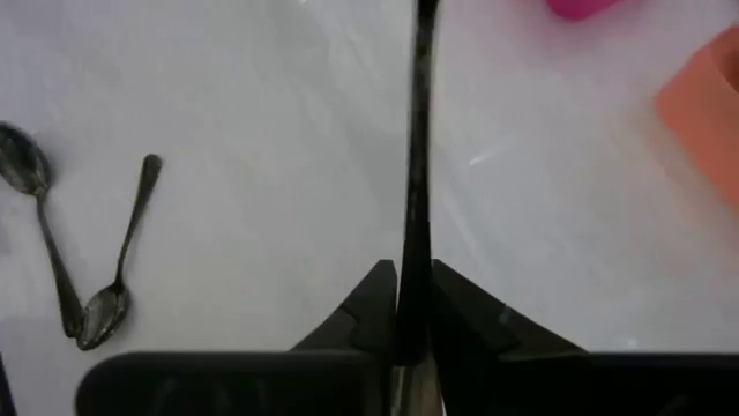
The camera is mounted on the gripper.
[request] depth from camera for pixel (236, 94)
[reply] 13.5 inches
[request] Guess how far pixel (10, 136) is from the lens.
[reply] 13.2 inches
[request] Give me the depth of pixel (218, 217).
[reply] 12.8 inches
[request] If I'm looking through this camera, how far away is pixel (5, 221)?
[reply] 13.3 inches
[request] Find the depth of pixel (286, 229).
[reply] 12.5 inches
[request] Please tell me the depth of pixel (204, 151) as seen from the camera.
[reply] 13.2 inches
[request] How far away from the viewer does pixel (468, 145) sit?
[reply] 12.6 inches
